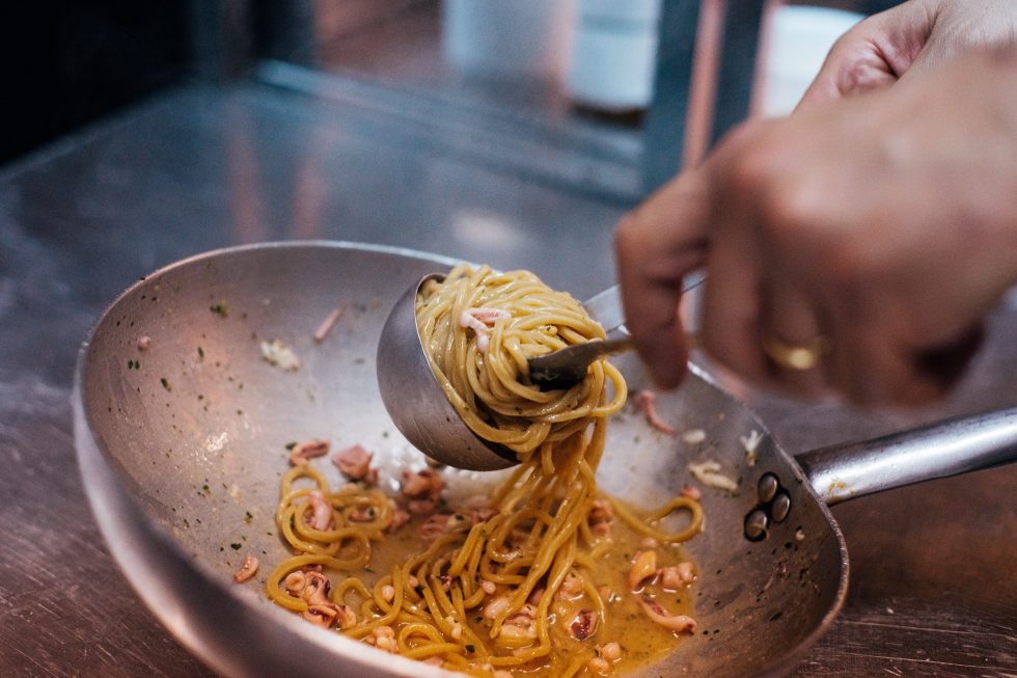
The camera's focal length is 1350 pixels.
Q1. How far off is the pan rim at (245, 595) from the metal ladle at (436, 407)? A rough figure will do.
A1. They're about 0.14 m apart.

Q2. How distant is the gold ring at (796, 352) from the point at (269, 375)? A rough figure will do.
A2. About 0.27 m, straight-line.

Q3. How far is the metal ladle from where the picture was taken? A rough figure will do.
A3. The depth is 0.52 m.

Q4. Which is farther out, the point at (268, 477) or the gold ring?
A4. It's the point at (268, 477).

Q5. depth from camera for the pan rim
A rough figure will do.
A5. Approximately 0.40 m.

Q6. At what distance from the camera does the point at (262, 424) appear? A rough figure will do.
A6. 0.58 m or so.

